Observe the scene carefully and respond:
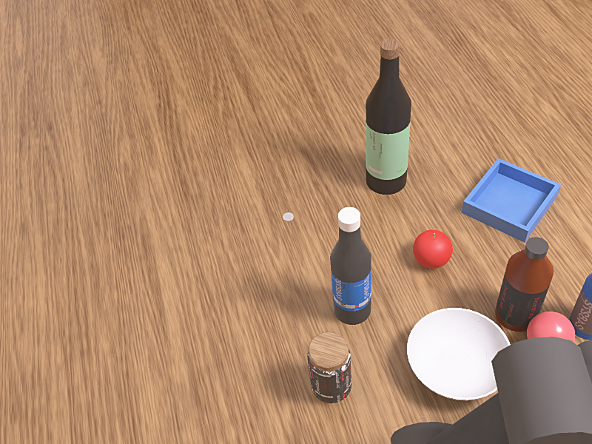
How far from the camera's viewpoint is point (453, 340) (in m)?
1.014

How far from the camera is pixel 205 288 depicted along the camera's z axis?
1123 millimetres

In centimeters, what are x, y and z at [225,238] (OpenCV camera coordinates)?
(-12.7, 3.0, 119.1)

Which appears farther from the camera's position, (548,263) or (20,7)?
(20,7)

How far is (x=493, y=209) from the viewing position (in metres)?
1.180

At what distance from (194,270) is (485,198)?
21.02 inches

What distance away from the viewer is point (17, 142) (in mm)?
1413

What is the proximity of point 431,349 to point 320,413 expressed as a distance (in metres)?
0.196

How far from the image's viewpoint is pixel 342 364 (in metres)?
0.896

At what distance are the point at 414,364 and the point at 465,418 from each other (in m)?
0.259

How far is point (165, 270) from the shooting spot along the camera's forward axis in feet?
3.791

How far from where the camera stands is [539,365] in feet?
2.035

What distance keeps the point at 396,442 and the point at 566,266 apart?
47.9cm

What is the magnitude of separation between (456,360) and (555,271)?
24.3 centimetres

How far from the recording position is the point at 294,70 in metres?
1.495

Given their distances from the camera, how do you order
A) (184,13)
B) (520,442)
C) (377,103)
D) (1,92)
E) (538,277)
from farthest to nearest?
(184,13)
(1,92)
(377,103)
(538,277)
(520,442)

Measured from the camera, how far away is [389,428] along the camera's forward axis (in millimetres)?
939

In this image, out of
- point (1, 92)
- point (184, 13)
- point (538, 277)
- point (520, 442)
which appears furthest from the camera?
point (184, 13)

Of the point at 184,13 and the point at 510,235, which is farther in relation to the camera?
the point at 184,13

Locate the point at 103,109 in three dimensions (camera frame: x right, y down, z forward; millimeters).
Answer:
(-425, -249, 1462)

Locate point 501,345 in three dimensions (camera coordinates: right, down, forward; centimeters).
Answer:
(30.2, 18.1, 97.4)

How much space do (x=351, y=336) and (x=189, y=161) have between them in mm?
515
